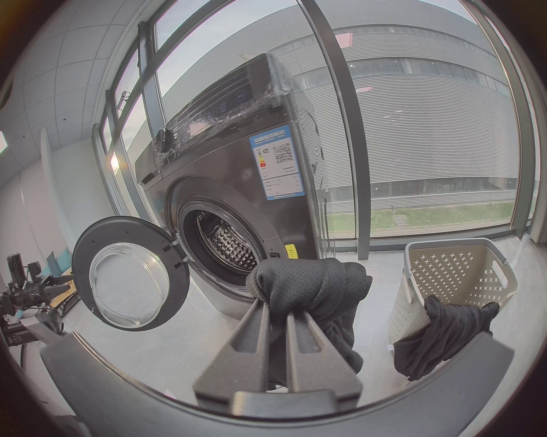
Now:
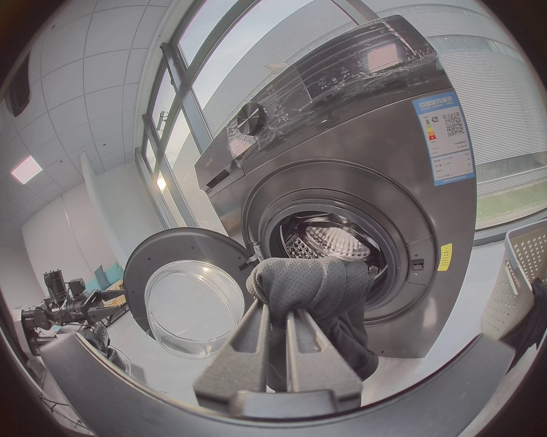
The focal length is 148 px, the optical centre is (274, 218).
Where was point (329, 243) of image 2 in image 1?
hidden
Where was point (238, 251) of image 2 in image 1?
[162, 236]
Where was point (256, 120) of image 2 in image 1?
[163, 143]
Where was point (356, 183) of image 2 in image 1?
[223, 194]
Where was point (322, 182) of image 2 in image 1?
[205, 191]
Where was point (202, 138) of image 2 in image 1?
[156, 127]
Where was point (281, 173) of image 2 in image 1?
[182, 181]
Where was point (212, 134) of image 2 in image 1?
[167, 121]
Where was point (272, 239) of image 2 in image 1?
[186, 228]
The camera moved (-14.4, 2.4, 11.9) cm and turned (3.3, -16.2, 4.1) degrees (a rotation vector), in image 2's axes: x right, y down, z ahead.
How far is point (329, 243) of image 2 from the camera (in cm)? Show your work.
Same point in image 1: hidden, so can't triangulate
Estimated depth: about 62.9 cm
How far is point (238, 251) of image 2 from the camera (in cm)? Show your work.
Same point in image 1: (162, 236)
Lens distortion: too large to triangulate
Estimated depth: about 40.2 cm
